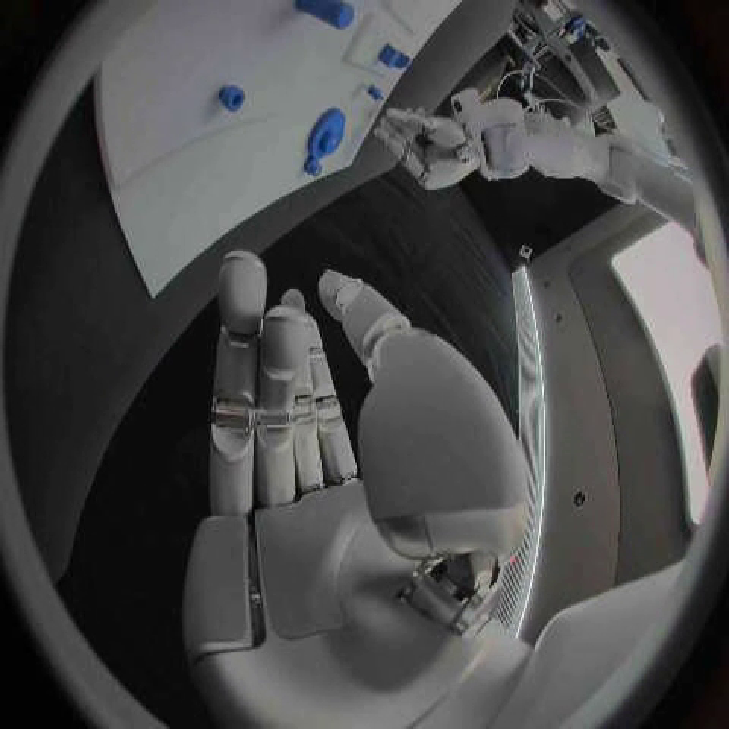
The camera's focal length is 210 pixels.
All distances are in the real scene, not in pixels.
pixel 192,227 → pixel 252,196 length: 0.082 m
pixel 271,152 camera depth: 0.157 m
pixel 315,161 depth estimate: 0.218 m
direct distance pixel 315,161–pixel 278,175: 0.055 m
